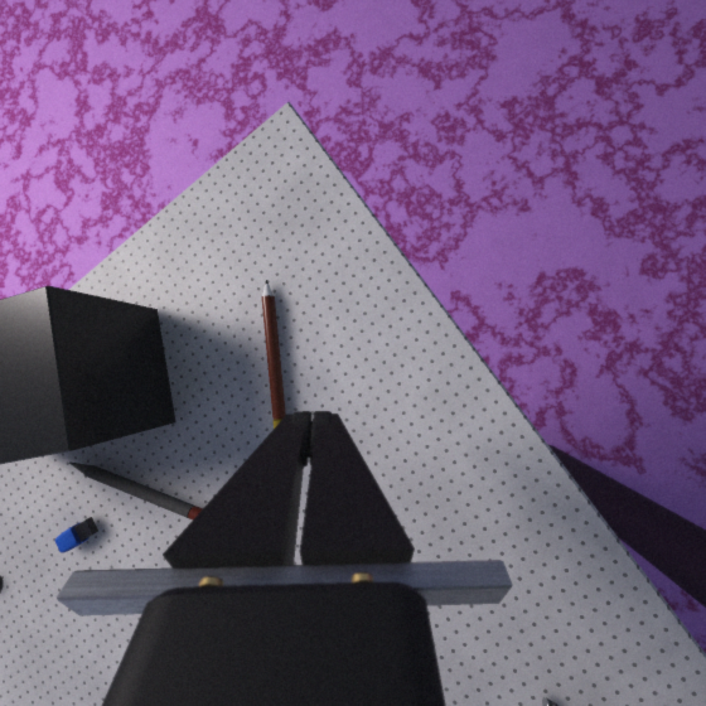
The pen @ <139, 491>: still ahead of the fingertips after they advance 54 millimetres in the direction they face?
Nope
How far left or right should I steer the arm to line up with the pen @ <139, 491>? A rough figure will do.
135 millimetres left
Is my hand nearer to the plug or to the box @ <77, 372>?
The box
How far do I shift left or right to line up with the pen @ <272, 356>? A rough figure will do.
35 millimetres left
Check the distance from my fingertips to pixel <221, 255>. A rough figure will do.
156 millimetres
